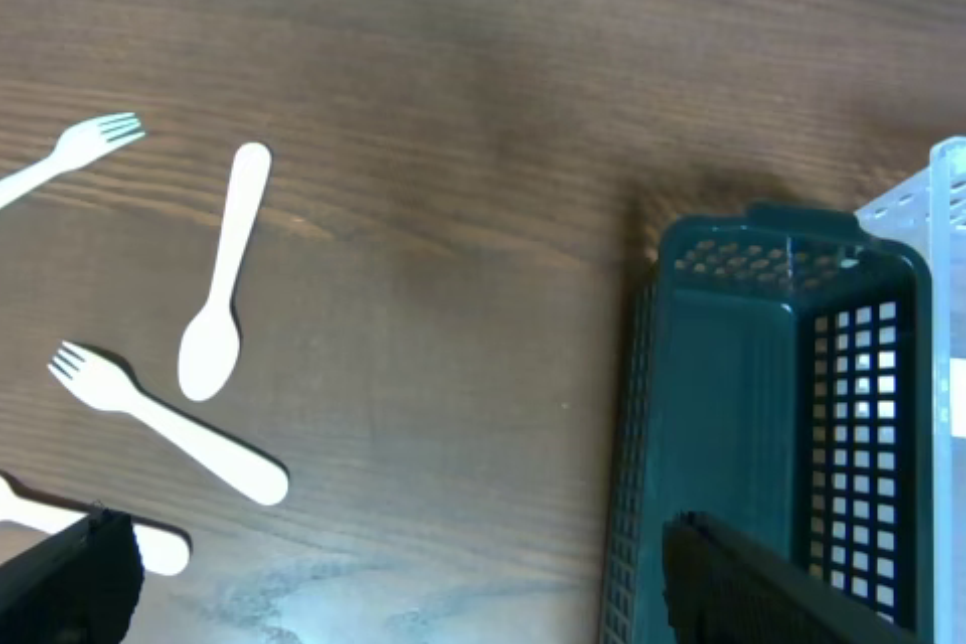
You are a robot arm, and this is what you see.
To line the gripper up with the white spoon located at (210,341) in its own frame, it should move 4.2 inches to the left and 4.4 inches down.
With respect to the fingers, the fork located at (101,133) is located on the left.
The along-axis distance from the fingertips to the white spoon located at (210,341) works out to 10.7 inches.
